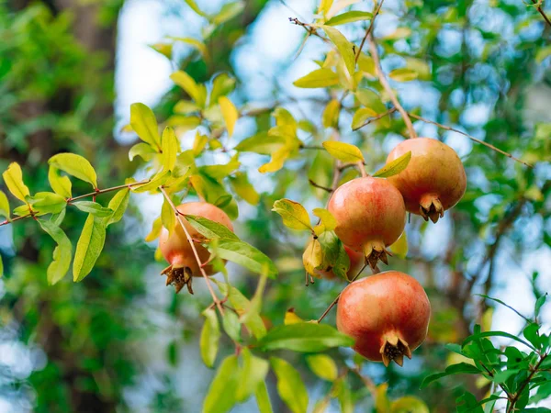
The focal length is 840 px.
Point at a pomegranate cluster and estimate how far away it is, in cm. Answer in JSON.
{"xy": [376, 229], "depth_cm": 73.0}
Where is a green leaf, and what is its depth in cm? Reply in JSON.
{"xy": [304, 338], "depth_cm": 62.4}
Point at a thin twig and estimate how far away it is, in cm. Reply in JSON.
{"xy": [193, 249], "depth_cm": 72.0}
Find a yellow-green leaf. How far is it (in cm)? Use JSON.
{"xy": [342, 47], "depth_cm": 74.4}
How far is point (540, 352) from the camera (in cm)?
70.0
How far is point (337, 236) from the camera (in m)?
0.747
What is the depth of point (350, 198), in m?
0.733
